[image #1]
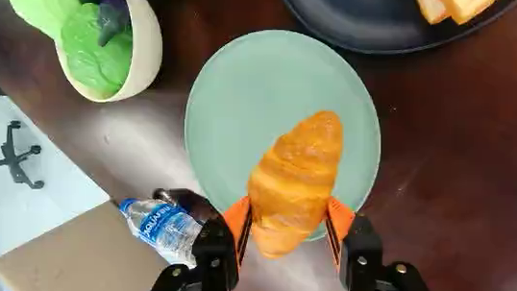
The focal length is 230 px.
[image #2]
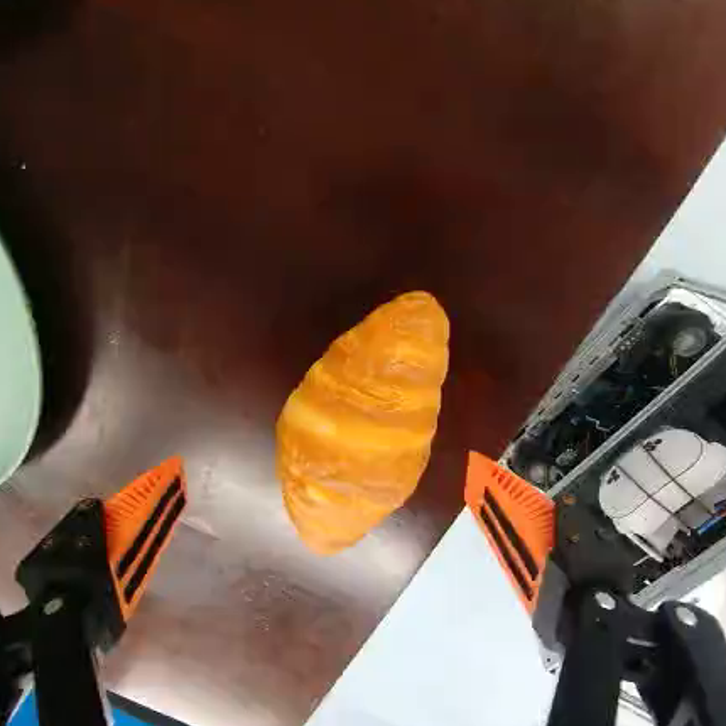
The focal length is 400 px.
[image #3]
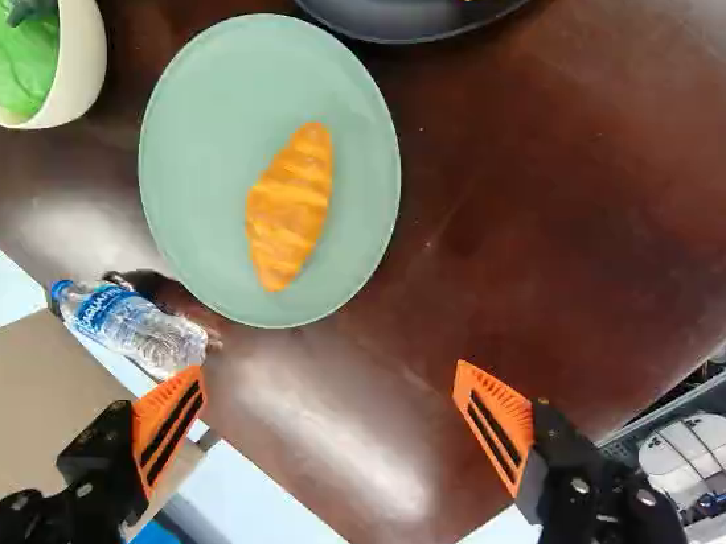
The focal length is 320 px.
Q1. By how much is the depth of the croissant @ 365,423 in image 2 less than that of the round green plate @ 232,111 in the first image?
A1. 140 millimeters.

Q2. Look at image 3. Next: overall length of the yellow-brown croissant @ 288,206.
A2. 138 millimeters.

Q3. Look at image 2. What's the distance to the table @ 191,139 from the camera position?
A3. 167 millimeters.

